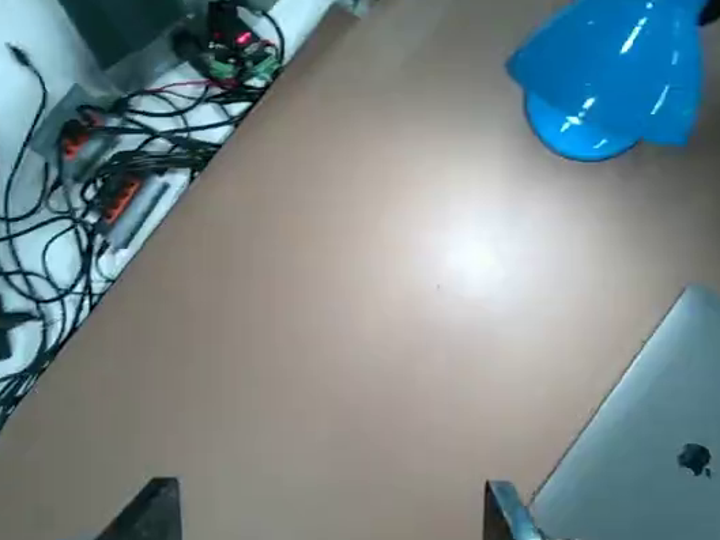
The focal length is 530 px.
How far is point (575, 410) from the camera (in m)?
0.552
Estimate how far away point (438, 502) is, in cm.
55.6
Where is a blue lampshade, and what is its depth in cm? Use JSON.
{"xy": [610, 72], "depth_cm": 27.4}
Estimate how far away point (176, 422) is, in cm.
58.7
